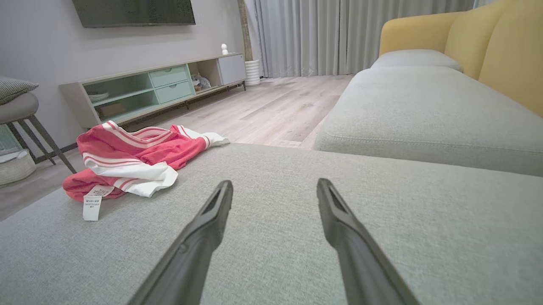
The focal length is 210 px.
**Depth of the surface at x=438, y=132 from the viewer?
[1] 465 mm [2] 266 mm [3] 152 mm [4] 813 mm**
1

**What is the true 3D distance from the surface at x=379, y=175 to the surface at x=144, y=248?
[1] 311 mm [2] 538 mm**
1

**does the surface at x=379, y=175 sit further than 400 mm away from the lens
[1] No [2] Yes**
1

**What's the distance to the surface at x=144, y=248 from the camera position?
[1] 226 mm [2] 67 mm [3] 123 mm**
1

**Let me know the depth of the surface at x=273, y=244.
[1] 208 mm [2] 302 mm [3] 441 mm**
1

